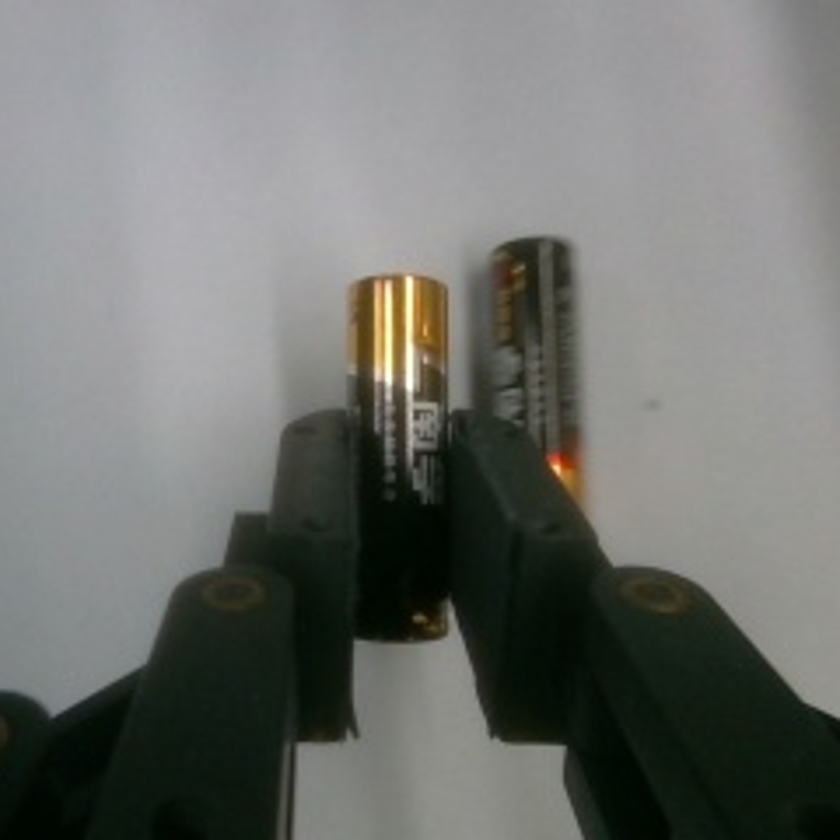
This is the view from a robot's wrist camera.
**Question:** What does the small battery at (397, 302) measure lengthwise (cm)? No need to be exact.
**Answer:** 4 cm

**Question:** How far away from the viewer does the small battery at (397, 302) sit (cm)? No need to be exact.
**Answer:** 9 cm

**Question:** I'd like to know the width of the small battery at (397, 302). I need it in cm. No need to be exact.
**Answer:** 1 cm

